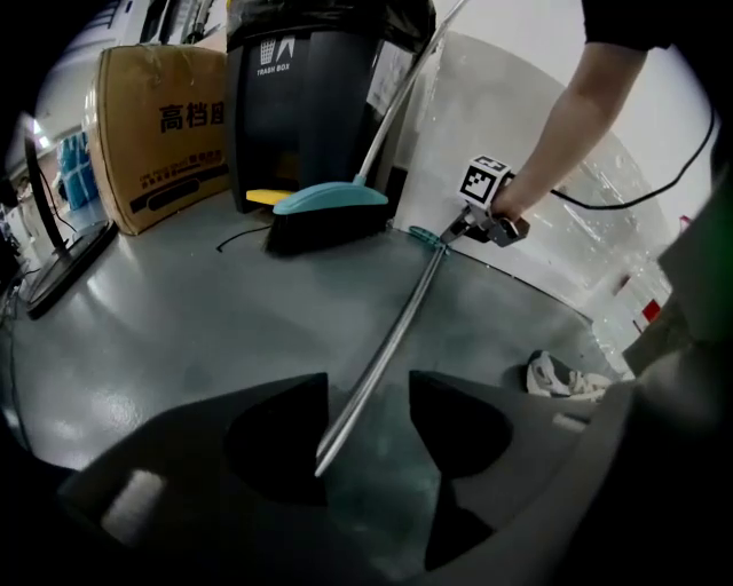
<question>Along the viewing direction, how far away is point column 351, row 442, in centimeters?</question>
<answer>12.5 centimeters</answer>
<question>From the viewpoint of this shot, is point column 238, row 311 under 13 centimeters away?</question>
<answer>No</answer>
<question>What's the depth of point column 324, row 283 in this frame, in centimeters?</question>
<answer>24.6 centimeters</answer>
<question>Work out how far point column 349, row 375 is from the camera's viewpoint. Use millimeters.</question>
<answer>160 millimeters</answer>
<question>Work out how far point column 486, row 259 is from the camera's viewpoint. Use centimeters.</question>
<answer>42.0 centimeters</answer>
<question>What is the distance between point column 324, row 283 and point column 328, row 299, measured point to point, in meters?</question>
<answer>0.031 meters</answer>
